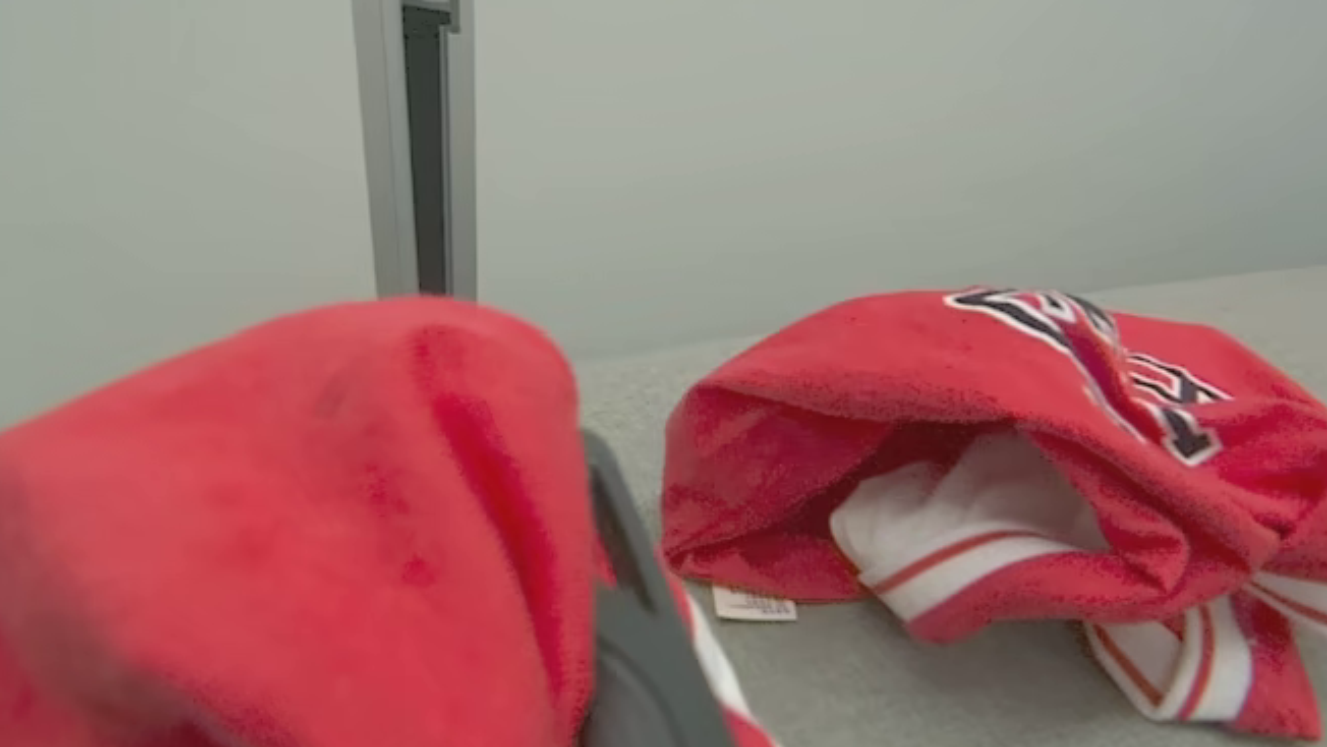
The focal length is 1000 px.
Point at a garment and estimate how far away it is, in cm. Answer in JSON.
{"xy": [982, 452], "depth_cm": 27.8}
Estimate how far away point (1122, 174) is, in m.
0.878
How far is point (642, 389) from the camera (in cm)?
46.0
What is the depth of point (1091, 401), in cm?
23.3
